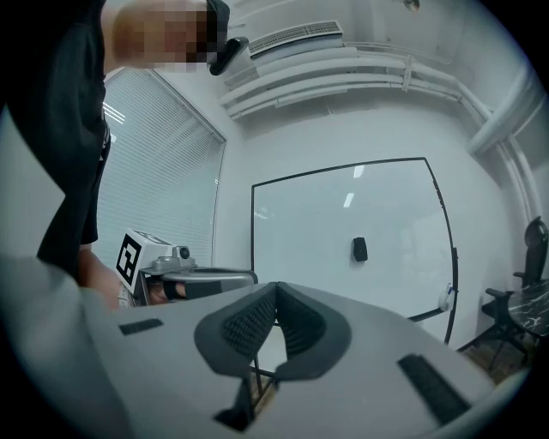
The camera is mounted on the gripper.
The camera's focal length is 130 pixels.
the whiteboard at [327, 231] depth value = 0.68 m.
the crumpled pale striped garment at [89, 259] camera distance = No crumpled pale striped garment in this image.
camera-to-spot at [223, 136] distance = 1.18 m.
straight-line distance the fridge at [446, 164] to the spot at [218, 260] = Not found.
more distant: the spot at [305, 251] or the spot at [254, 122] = The spot at [254, 122].
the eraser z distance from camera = 0.56 m.
